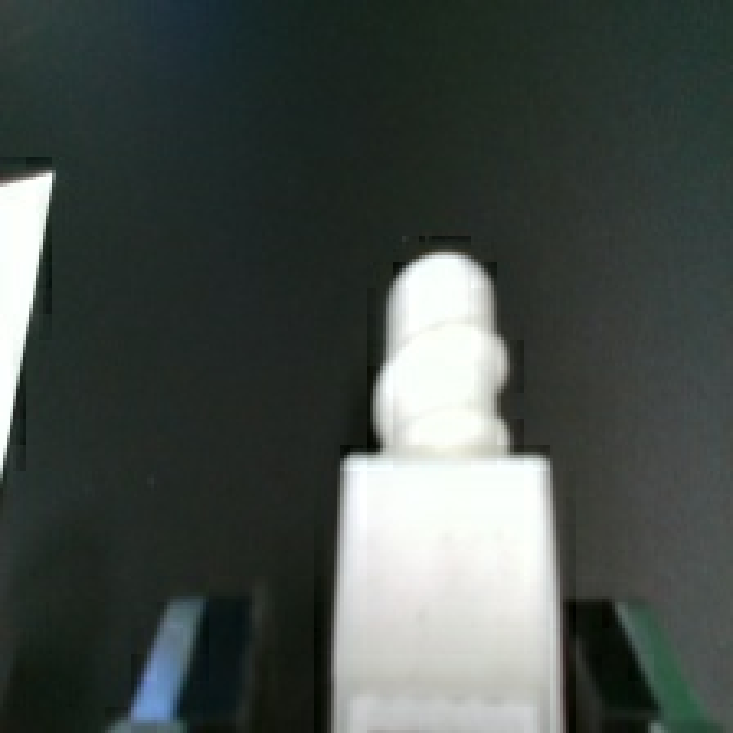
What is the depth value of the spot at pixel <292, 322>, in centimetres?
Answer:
12.3
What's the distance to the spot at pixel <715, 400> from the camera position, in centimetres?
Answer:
10.8
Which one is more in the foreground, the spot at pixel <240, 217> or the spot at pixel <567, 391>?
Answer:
spot at pixel <567, 391>
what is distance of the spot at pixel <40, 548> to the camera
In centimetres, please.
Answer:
11.1
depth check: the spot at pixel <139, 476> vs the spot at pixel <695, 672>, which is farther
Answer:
spot at pixel <139, 476>
